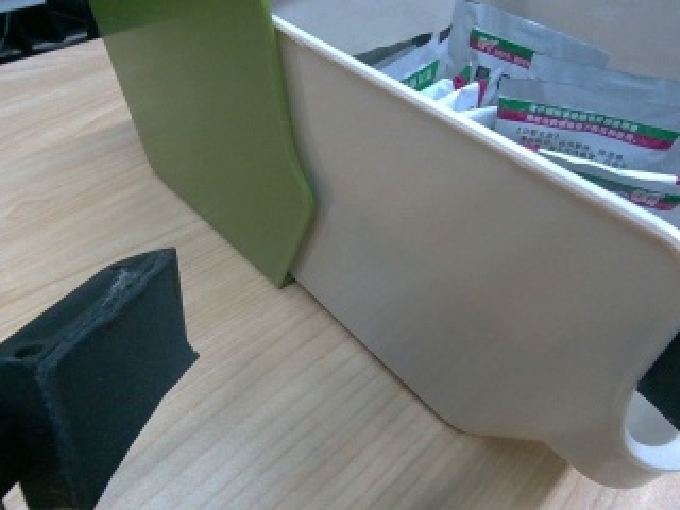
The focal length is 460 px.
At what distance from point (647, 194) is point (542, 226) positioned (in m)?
0.08

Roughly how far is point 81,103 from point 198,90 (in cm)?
21.2

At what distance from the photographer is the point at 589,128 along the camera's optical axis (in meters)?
0.15

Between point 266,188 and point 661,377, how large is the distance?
12.3 cm

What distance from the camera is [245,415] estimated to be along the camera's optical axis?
0.544ft

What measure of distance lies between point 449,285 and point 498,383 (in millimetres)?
28

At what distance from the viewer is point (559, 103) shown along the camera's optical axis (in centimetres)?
15.6

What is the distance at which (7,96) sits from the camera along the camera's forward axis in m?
0.33

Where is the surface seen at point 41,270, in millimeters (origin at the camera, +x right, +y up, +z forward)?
(-137, -7, 216)

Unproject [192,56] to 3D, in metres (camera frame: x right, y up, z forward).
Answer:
(-0.048, 0.065, 0.152)

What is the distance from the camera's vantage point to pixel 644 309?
0.07m

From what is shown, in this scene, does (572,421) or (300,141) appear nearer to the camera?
(572,421)

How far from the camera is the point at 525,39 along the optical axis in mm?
183

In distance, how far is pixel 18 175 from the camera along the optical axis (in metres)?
0.27

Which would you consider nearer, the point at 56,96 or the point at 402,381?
the point at 402,381

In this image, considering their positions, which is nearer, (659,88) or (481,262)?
(481,262)

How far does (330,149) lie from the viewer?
0.12 metres

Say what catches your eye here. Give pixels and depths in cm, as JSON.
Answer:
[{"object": "sachets", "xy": [585, 122], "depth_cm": 14.9}]
